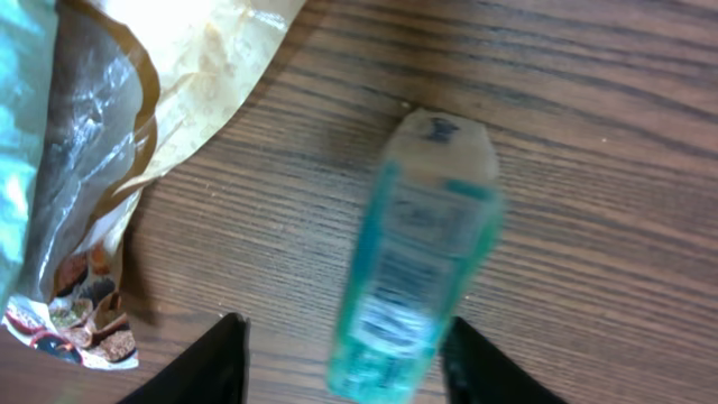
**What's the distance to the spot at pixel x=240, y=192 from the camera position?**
I'd estimate 13.9 centimetres.

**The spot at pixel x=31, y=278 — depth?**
Roughly 11.5 centimetres from the viewpoint.

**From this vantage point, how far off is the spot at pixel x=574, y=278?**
Approximately 13.0 centimetres.

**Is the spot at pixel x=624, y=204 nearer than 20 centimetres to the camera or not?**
yes

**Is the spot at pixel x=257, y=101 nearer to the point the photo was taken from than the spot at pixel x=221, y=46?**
no

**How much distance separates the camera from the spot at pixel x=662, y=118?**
I'd estimate 10.3 centimetres.

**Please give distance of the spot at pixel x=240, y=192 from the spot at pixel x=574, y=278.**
Roughly 12.7 centimetres in a straight line.

